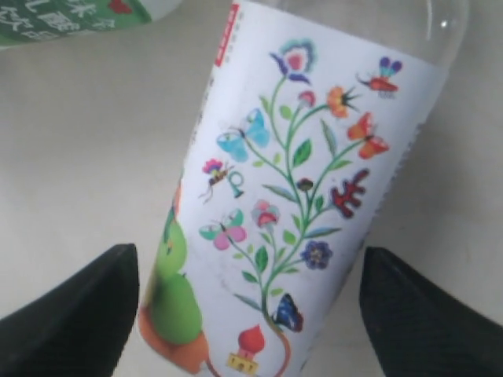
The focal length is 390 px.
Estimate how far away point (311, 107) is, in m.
0.095
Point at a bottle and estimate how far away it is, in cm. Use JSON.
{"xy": [325, 86], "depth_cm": 9.3}
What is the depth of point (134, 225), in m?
0.192
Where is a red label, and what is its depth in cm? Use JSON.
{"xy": [231, 20], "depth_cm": 10.4}
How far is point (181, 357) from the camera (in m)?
0.120
